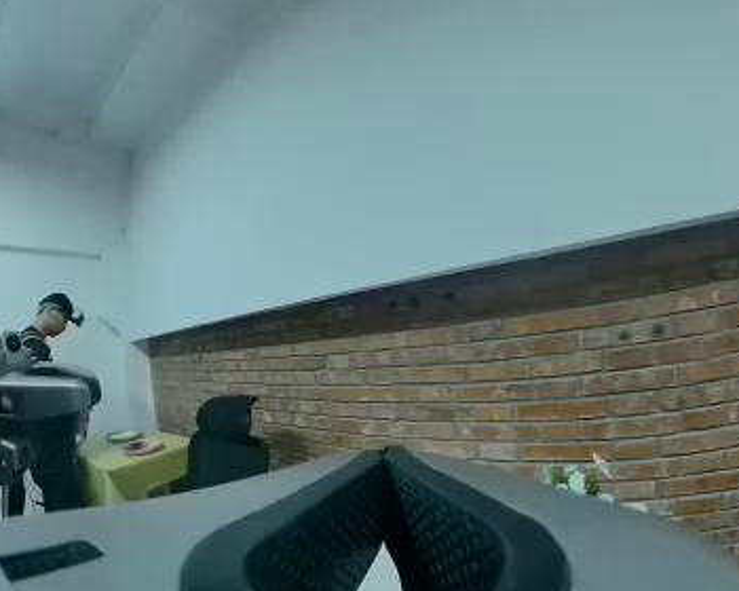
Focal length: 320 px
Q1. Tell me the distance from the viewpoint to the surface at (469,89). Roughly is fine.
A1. It's 0.75 meters away.

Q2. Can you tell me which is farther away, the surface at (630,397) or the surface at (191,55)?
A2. The surface at (191,55) is the farther one.

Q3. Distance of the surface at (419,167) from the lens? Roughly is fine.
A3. Looks like 0.83 meters.

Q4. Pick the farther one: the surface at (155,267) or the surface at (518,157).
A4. It would be the surface at (155,267).

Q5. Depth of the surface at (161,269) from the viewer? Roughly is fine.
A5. Looks like 1.84 meters.

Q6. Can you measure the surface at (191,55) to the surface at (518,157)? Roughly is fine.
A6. Around 2.21 meters.

